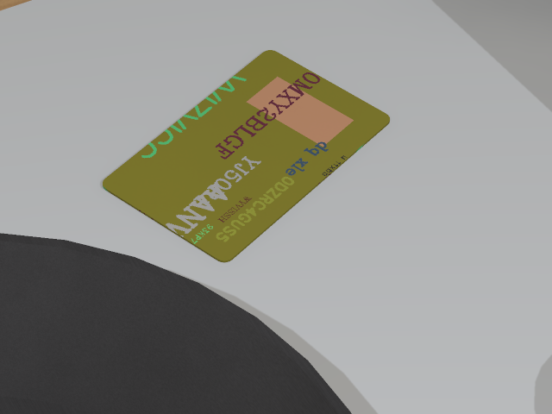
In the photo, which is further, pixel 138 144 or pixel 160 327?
pixel 138 144

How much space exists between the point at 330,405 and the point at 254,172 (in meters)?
0.140

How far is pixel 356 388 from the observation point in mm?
651

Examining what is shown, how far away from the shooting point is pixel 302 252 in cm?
68.9

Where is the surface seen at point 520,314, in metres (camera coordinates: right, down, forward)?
(0.075, 0.033, 0.672)

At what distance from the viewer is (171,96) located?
738 mm

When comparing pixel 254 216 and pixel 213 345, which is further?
pixel 254 216

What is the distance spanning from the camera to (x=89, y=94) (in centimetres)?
73.8

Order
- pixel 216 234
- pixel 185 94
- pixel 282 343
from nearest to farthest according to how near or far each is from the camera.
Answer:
pixel 282 343 < pixel 216 234 < pixel 185 94

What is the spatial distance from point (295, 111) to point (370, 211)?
0.051 m

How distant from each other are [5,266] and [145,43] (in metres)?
0.148

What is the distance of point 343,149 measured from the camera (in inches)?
28.34

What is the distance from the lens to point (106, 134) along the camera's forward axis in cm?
72.5

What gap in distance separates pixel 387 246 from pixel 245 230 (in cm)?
4.5

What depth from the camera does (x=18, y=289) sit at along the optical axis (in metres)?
0.633

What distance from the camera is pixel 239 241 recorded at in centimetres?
69.1

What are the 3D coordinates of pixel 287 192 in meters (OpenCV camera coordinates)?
(0.004, -0.005, 0.706)
